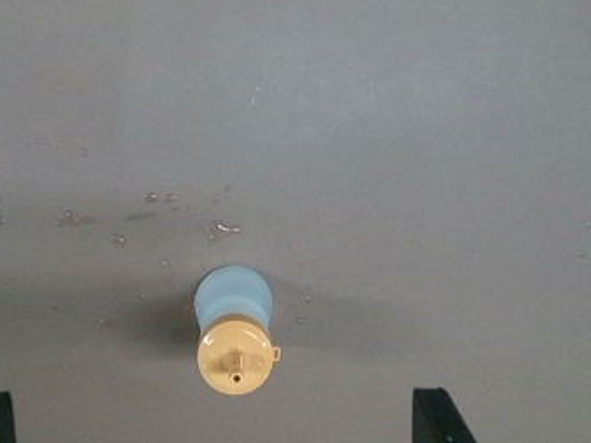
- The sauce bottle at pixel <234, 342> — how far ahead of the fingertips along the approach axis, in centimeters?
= 29.3
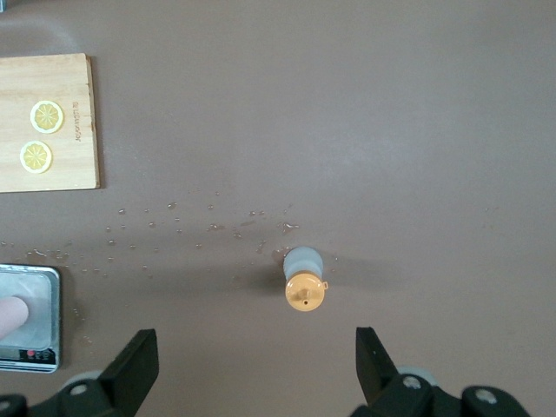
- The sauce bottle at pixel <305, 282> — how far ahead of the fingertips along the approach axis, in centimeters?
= 28.1
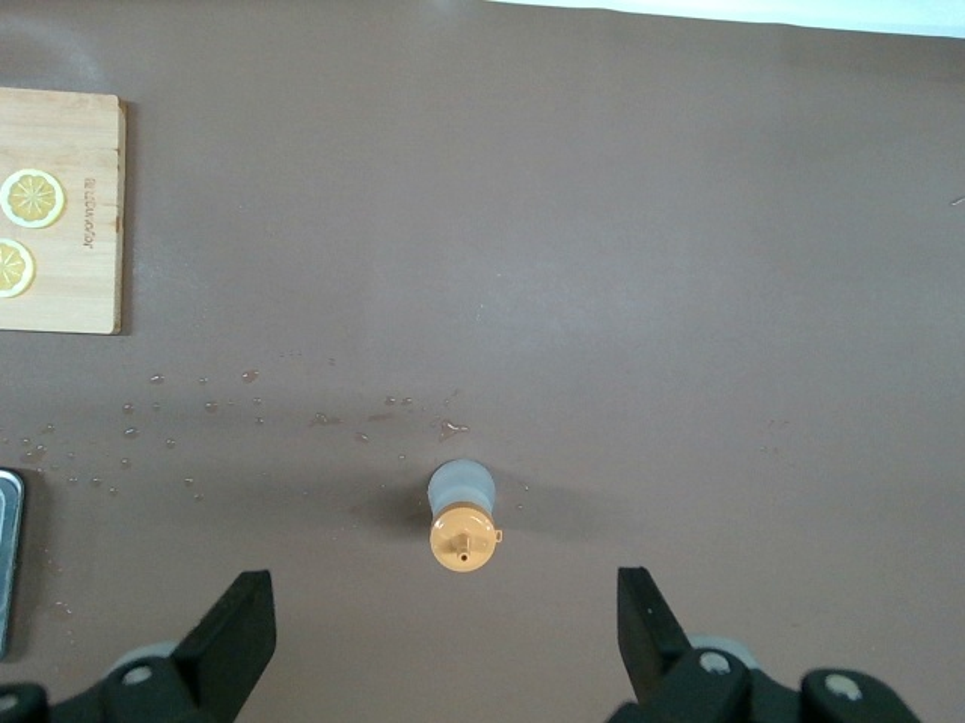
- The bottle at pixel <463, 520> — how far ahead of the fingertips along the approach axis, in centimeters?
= 29.3
